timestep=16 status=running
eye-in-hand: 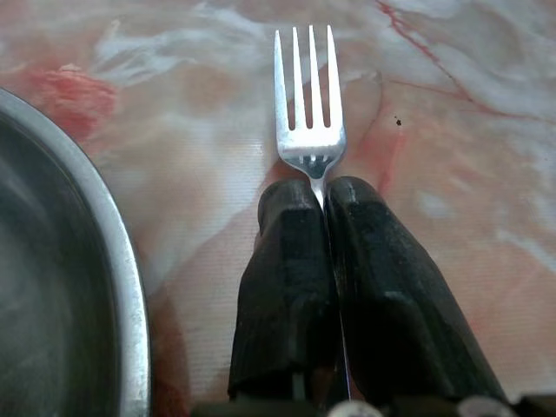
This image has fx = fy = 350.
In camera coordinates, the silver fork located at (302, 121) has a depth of 5.3 in.
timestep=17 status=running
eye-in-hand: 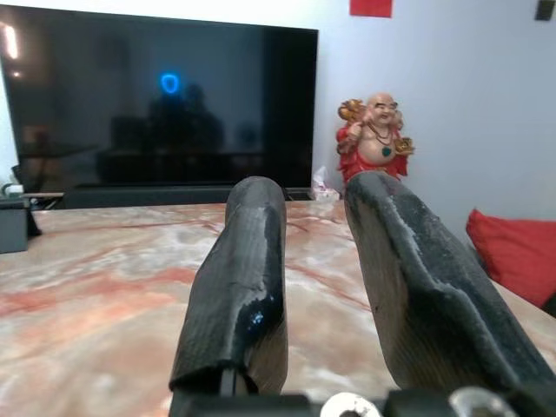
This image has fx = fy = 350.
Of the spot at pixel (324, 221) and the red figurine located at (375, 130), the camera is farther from the red figurine located at (375, 130).
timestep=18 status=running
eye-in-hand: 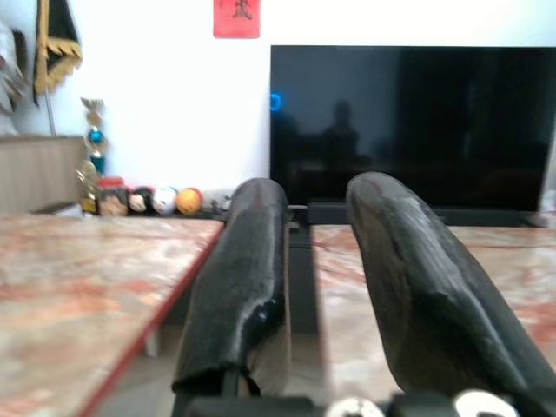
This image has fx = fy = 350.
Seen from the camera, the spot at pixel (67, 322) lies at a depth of 17.4 in.
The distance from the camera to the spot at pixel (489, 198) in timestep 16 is 5.2 in.
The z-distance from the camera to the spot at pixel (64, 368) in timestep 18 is 14.2 in.
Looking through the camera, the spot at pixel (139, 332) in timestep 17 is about 13.6 in away.
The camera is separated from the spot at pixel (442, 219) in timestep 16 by 4.9 in.
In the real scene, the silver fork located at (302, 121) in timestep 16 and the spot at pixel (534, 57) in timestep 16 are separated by 6.1 in, point to point.
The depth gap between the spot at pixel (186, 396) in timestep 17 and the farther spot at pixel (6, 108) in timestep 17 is 47.6 in.
